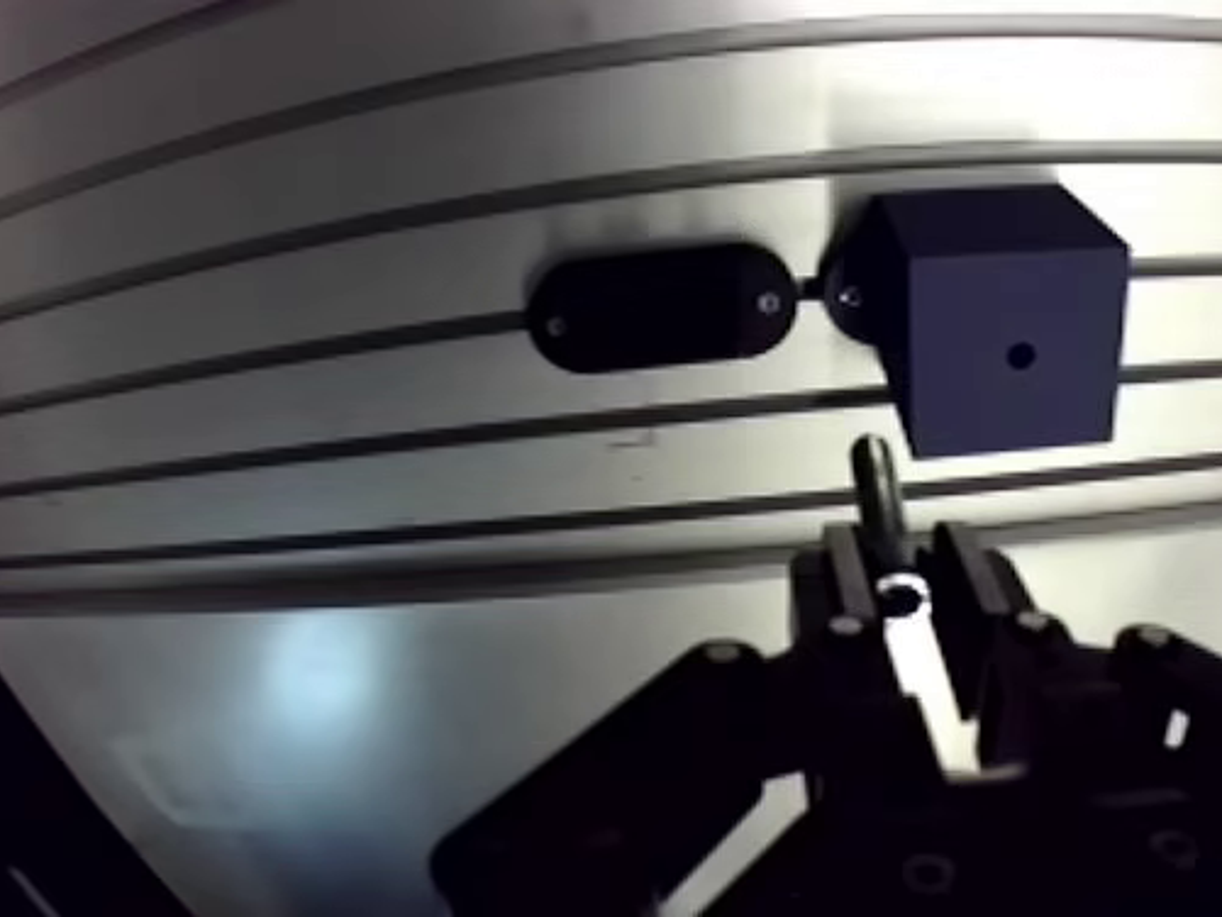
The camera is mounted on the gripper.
the black oval block depth value: 34.5 centimetres
the blue cube depth value: 29.0 centimetres
the table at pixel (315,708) depth value: 47.6 centimetres
dist the black oval block at pixel (654,306) to the table: 31.1 centimetres
the black oval block real-world length: 10.6 centimetres
